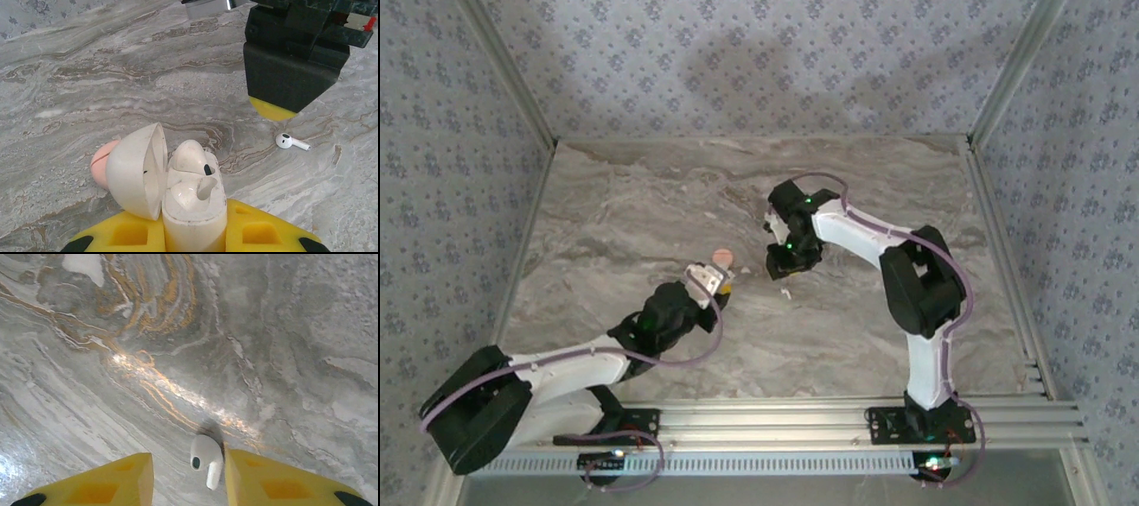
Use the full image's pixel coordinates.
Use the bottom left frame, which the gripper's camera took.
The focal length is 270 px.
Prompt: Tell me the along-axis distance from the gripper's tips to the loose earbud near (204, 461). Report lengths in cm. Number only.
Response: 2.3

